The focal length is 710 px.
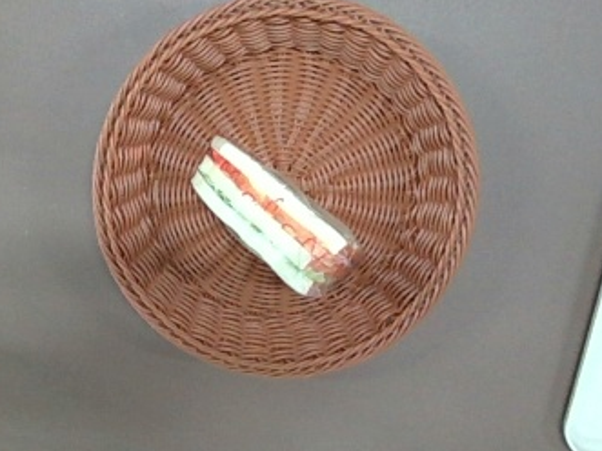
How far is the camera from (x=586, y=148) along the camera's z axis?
609 mm

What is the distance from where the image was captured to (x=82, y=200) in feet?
1.92

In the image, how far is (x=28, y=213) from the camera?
58.5 centimetres

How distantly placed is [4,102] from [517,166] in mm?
425

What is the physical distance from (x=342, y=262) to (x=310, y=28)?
0.18m

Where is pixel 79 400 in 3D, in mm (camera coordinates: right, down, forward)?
(-202, 160, 615)

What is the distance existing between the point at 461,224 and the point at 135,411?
12.84 inches

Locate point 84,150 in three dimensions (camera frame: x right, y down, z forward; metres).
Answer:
(-0.181, -0.063, 0.580)

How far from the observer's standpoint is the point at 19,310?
59.8 cm

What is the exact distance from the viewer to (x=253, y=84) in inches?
22.41

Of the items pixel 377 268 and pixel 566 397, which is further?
pixel 566 397

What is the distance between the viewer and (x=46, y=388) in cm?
61.1

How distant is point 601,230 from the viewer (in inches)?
24.45

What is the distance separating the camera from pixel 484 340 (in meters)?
0.63

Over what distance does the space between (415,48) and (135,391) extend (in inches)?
14.57

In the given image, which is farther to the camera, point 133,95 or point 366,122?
point 366,122

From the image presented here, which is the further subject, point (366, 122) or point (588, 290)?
point (588, 290)

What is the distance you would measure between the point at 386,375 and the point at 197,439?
18.1cm

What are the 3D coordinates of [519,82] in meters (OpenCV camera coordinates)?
(0.171, -0.112, 0.596)

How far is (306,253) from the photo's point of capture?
49.4cm

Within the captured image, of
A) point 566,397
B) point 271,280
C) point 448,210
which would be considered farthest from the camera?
point 566,397

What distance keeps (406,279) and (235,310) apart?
0.470 feet

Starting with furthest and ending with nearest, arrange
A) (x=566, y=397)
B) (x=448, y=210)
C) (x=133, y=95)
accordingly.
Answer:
(x=566, y=397) → (x=448, y=210) → (x=133, y=95)
